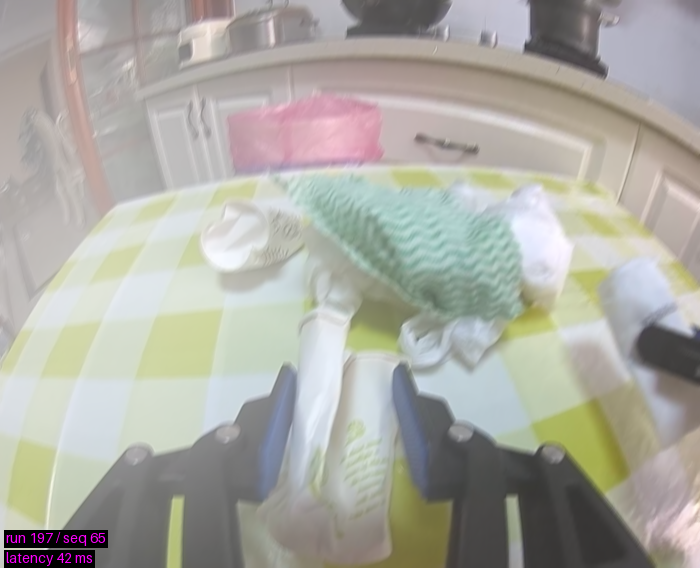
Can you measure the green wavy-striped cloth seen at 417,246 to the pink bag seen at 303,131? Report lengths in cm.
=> approx. 30.7 cm
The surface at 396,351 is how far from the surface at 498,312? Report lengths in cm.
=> approx. 6.1 cm
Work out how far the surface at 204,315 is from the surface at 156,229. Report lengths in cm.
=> approx. 17.8 cm
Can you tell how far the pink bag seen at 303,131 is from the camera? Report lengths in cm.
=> approx. 37.0 cm
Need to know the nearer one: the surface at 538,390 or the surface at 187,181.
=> the surface at 538,390
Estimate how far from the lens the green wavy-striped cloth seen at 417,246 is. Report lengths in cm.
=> approx. 13.9 cm
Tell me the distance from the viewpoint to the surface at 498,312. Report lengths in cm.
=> approx. 14.9 cm
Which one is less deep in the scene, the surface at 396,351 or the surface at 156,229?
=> the surface at 396,351
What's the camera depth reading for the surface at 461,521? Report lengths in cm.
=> approx. 4.7 cm
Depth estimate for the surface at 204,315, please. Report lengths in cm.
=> approx. 20.0 cm
